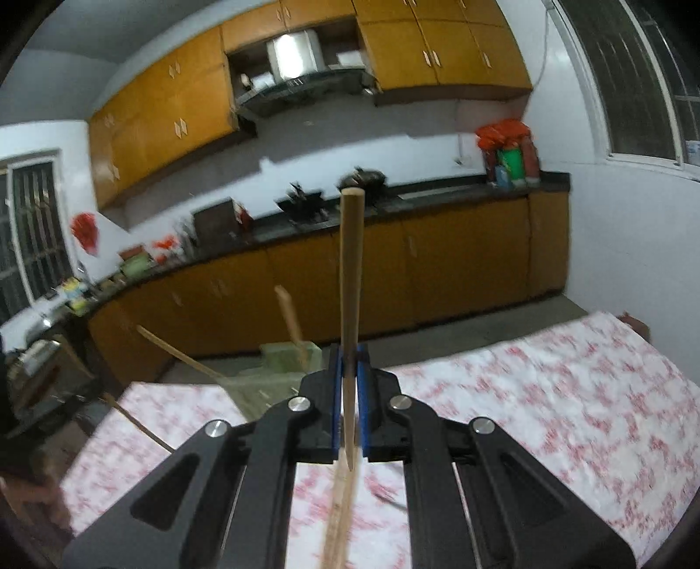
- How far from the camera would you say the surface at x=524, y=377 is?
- 36 cm
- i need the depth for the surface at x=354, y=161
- 179 cm
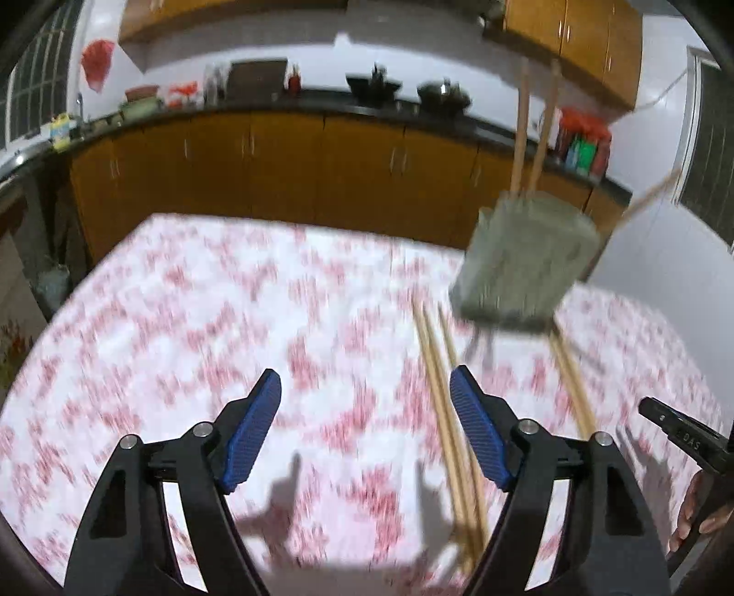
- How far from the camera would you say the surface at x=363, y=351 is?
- 25 cm
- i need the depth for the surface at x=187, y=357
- 20 cm
